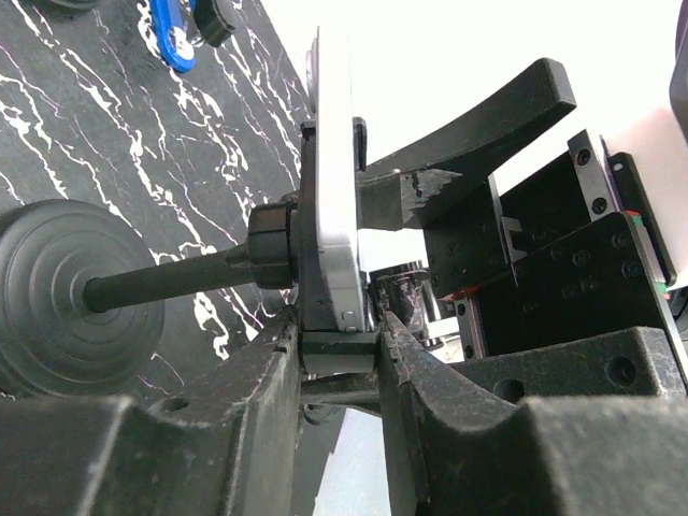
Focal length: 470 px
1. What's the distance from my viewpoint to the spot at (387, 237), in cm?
70.5 cm
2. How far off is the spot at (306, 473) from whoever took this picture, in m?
0.418 m
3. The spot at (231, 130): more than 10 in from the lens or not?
Yes
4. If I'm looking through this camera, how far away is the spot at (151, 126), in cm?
35.1 cm
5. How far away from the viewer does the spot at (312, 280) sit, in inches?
5.3 in
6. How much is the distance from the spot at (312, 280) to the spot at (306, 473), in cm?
34.3 cm
